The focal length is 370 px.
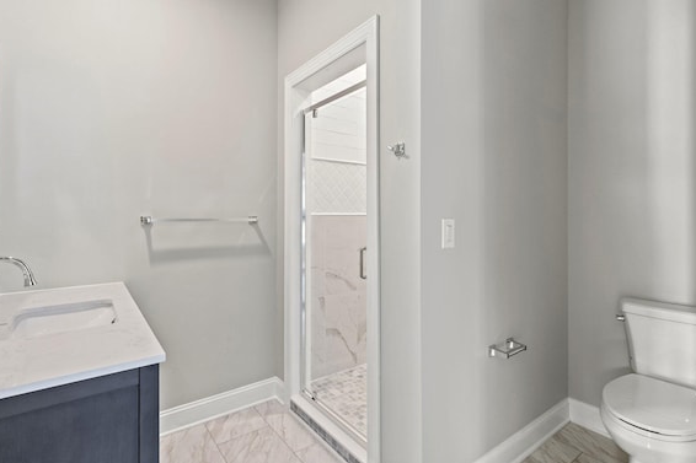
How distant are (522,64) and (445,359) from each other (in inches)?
58.2

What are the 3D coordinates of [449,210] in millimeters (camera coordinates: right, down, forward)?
(414, -87, 1493)

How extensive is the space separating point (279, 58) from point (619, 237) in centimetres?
227

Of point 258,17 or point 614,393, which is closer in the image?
point 614,393

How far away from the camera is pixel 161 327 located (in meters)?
2.03

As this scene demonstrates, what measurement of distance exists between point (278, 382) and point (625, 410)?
1.84 m

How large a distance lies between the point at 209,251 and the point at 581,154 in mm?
2247

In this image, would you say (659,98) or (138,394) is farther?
(659,98)

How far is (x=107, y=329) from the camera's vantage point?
3.69 ft

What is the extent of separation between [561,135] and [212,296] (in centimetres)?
226

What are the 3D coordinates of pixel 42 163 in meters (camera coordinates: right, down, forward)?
(-1.42, -0.32, 1.69)

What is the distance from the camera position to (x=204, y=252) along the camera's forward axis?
2.15 m

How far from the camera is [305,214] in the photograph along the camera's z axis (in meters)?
2.31

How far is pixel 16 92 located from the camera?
63.7 inches

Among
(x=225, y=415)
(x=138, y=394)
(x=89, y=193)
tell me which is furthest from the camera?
(x=225, y=415)

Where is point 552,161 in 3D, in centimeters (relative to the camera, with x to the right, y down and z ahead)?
(115, -40, 205)

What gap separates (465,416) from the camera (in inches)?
62.5

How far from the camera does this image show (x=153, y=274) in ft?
6.54

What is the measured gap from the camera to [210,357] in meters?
2.19

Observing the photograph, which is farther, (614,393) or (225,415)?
(225,415)

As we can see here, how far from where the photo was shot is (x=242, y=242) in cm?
229

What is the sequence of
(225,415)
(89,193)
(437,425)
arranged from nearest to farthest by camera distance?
(437,425)
(89,193)
(225,415)

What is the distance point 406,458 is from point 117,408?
1.09 m
